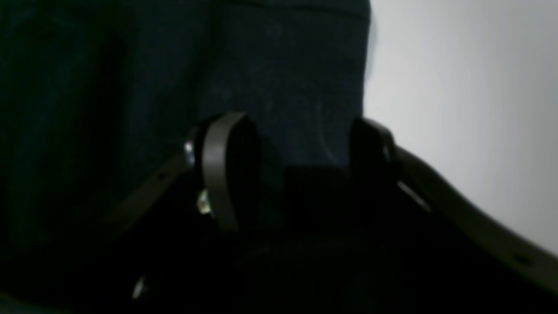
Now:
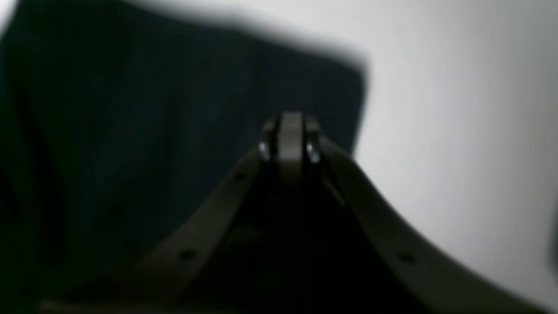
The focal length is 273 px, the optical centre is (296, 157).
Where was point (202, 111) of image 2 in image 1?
[162, 66]
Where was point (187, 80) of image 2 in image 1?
[140, 28]
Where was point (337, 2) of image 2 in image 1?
out of view
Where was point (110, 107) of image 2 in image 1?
[46, 72]
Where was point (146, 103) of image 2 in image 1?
[90, 63]
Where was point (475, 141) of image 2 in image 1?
[548, 74]
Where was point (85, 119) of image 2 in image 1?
[18, 90]
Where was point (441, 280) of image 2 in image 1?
on the gripper
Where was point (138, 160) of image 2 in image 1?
[88, 137]
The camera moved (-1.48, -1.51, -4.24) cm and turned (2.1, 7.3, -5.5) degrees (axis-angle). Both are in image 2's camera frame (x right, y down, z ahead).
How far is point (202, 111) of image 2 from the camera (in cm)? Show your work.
Match in image 1: (162, 66)
Lens distortion: small
With the camera's turn undone = (162, 66) rotated by (-2.1, -7.3, 5.5) degrees = (128, 56)
Shift in x = 128 - 202 = -74 px
Pixels from centre = 128 - 296 = -168 px
Depth = (focal length × move right - pixels from centre × move ahead) / shift = (273 × (-1.48) - (-168) × (-4.24)) / (-74) = (-404.04 - 712.32) / (-74) = -1116.36 / (-74) = 15.1 cm
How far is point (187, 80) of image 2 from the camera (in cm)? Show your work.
Match in image 1: (140, 28)
Lens distortion: small
With the camera's turn undone = (140, 28) rotated by (-2.1, -7.3, 5.5) degrees = (108, 13)
Shift in x = 108 - 187 = -79 px
Pixels from centre = 108 - 296 = -188 px
Depth = (focal length × move right - pixels from centre × move ahead) / shift = (273 × (-1.48) - (-188) × (-4.24)) / (-79) = (-404.04 - 797.12) / (-79) = -1201.16 / (-79) = 15.2 cm
